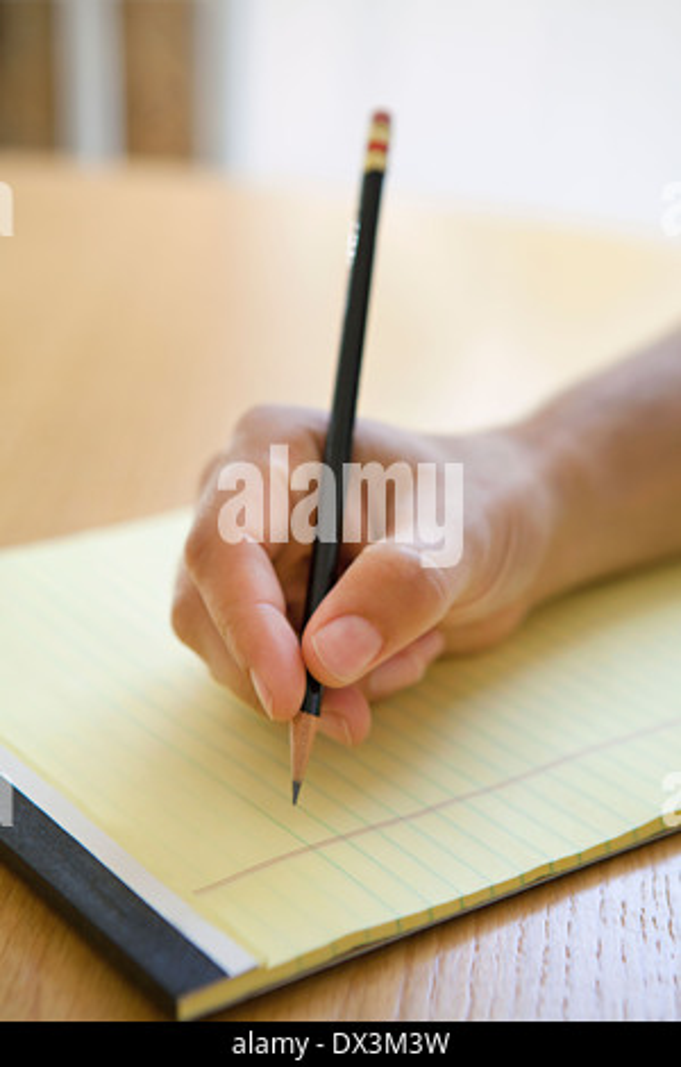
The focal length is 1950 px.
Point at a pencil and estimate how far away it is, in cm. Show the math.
Pixel: (339, 432)
Edges: (298, 793), (380, 112)
Apparent span = sqrt((380 - 298)^2 + (793 - 112)^2) = 686 px
Physical span ≈ 17.5 cm
Depth = focal length * physical span / apparent span = 1950 * 17.5 / 686 = 49.7 cm
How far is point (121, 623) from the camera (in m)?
0.529
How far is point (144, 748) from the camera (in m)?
0.462
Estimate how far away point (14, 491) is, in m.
0.628
